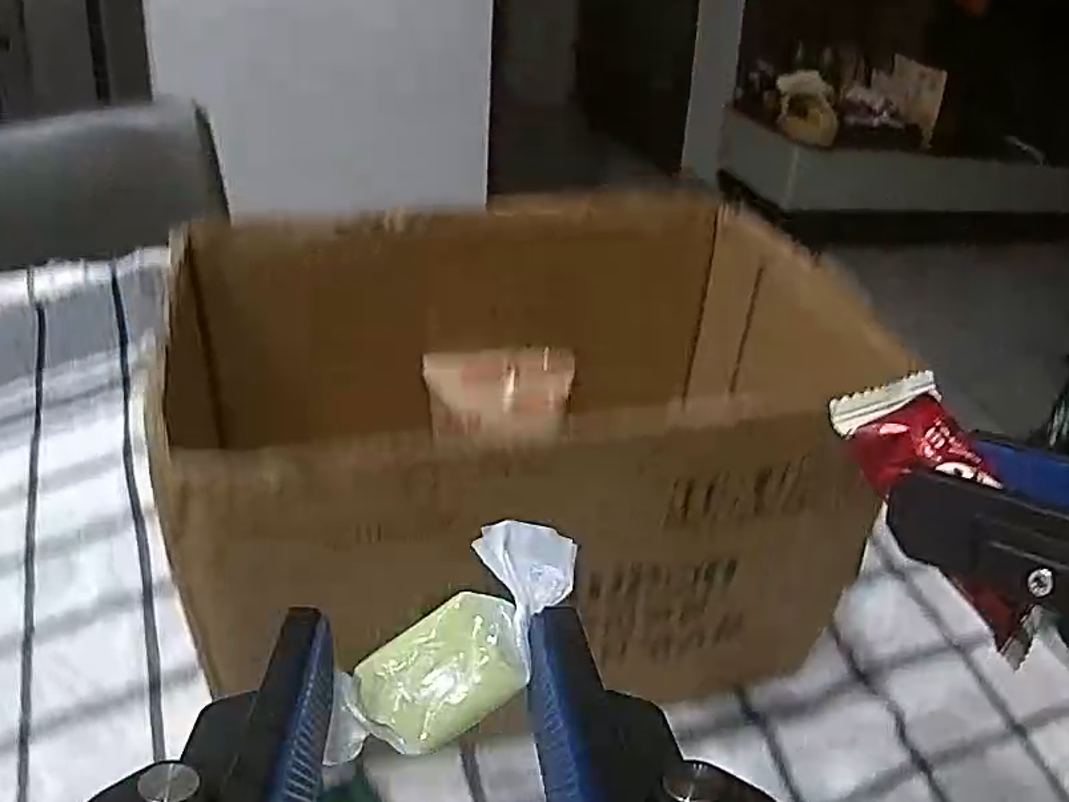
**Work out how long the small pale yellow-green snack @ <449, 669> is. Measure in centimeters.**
~2.6cm

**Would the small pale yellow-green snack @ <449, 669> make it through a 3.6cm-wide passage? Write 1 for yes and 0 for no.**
1

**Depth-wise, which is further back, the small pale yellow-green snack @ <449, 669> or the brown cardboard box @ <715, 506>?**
The brown cardboard box

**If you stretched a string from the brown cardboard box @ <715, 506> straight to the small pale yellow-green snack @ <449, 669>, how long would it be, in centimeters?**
~13.7cm

